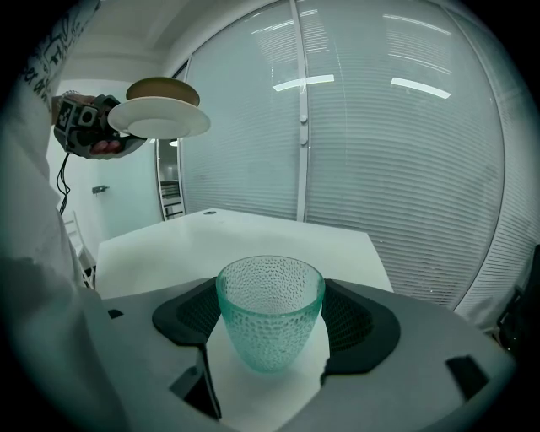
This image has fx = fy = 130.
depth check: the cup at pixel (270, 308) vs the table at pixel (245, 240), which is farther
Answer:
The table
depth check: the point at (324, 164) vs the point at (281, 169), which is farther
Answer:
The point at (281, 169)
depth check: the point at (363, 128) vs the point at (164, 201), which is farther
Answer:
The point at (164, 201)
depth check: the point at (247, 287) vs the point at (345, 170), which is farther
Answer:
The point at (345, 170)
